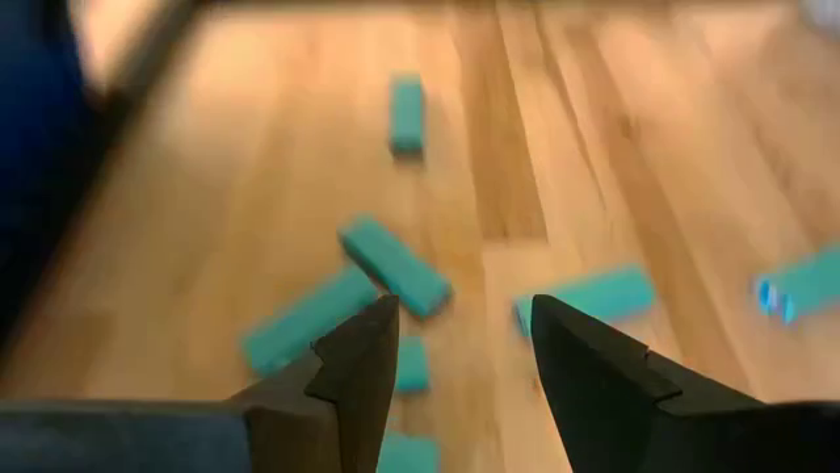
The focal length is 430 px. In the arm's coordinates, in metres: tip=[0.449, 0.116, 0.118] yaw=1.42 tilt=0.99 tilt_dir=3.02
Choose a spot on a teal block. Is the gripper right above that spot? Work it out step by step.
Teal block: pixel (276, 343)
Going straight down, the gripper lands at: (456, 427)
Offset right in the picture ≈ -0.092 m
Offset up in the picture ≈ 0.038 m
Picture right, in the arm's axes = (cos(yaw), sin(yaw)) = (cos(1.42), sin(1.42)) = (0.150, 0.989)
Picture up, in the arm's axes = (-sin(yaw), cos(yaw)) = (-0.989, 0.150)
Move = offset right × picture right + offset up × picture up = -0.092 × (0.150, 0.989) + 0.038 × (-0.989, 0.150) = (-0.051, -0.085) m
Goal = tip + move = (0.449, 0.116) + (-0.051, -0.085) = (0.398, 0.031) m
Distance to move = √((-0.051)² + (-0.085)²) = 0.099 m
Lined up (within 0.02 m)? 0.099 ≥ 0.02, so no
